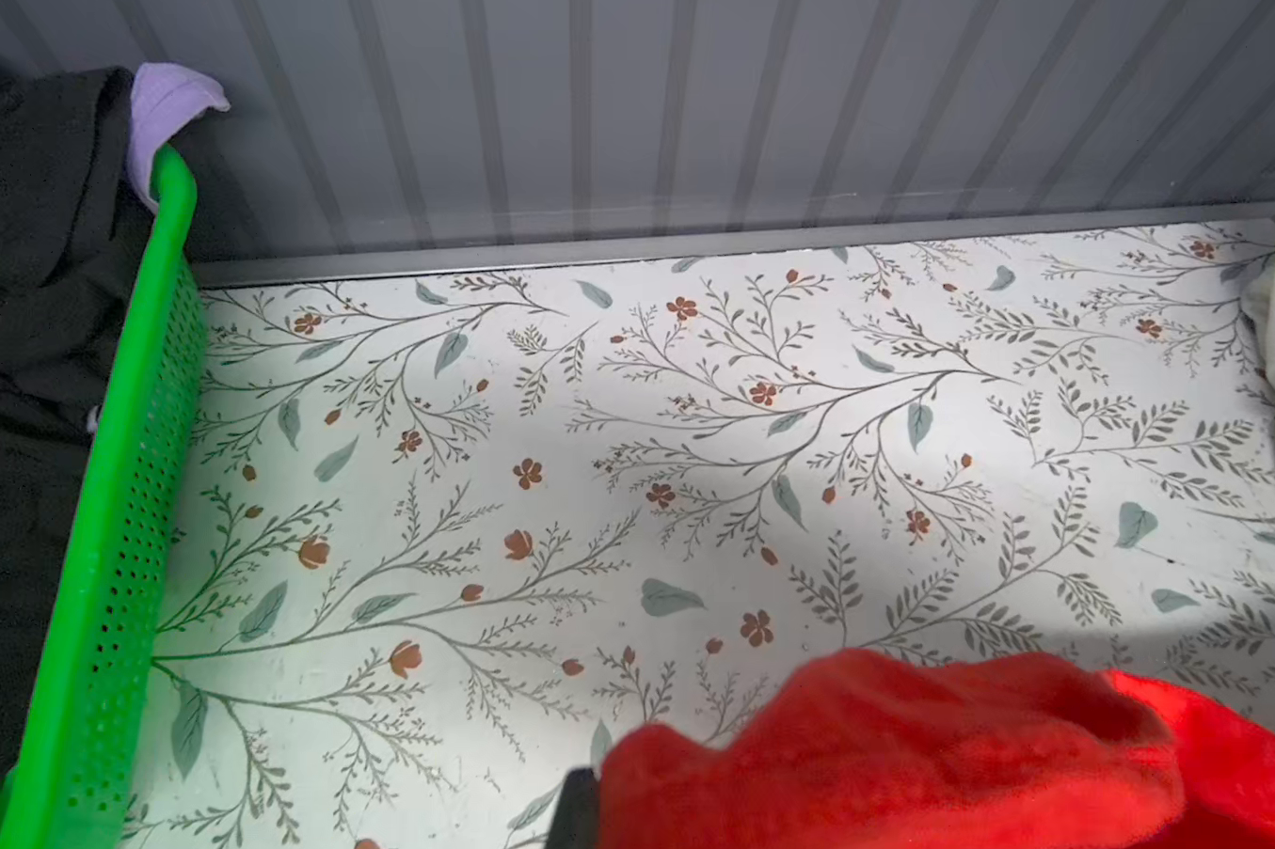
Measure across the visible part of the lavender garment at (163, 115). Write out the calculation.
Real span ≈ 5.6 cm
Edge pixels: (127, 168), (194, 71)
Span in pixels = √((194 - 127)² + (168 - 71)²) = 118 px
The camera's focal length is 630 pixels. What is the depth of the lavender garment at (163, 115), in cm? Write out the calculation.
Distance = focal length × real span / span in pixels = 630 × 5.6 / 118 = 29.9 cm
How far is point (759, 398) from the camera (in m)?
0.377
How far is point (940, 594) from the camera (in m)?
0.322
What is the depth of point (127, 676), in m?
0.269
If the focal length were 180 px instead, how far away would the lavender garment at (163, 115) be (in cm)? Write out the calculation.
Distance = focal length × real span / span in pixels = 180 × 5.6 / 118 = 8.5 cm
